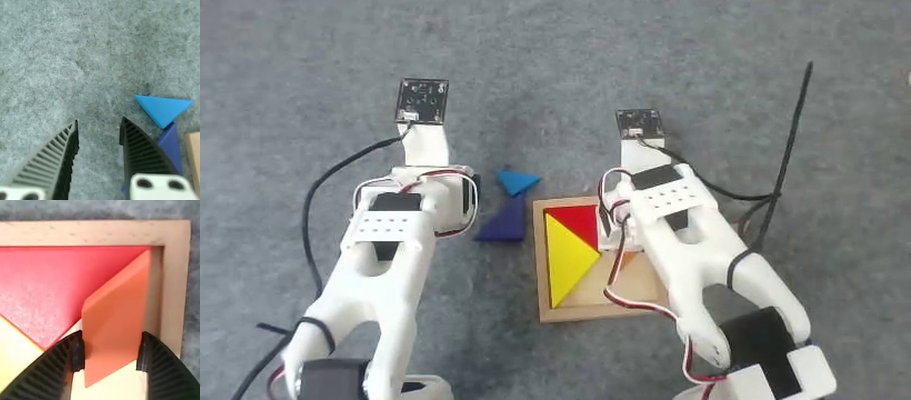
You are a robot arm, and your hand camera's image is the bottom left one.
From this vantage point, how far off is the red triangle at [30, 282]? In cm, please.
approx. 11.1 centimetres
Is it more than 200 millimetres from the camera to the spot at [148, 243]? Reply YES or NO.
NO
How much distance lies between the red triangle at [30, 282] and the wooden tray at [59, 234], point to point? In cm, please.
approx. 2.4 centimetres
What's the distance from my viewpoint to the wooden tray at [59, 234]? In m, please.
approx. 0.103 metres
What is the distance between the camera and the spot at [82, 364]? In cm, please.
approx. 10.8 centimetres
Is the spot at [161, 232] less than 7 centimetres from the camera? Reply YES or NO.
NO
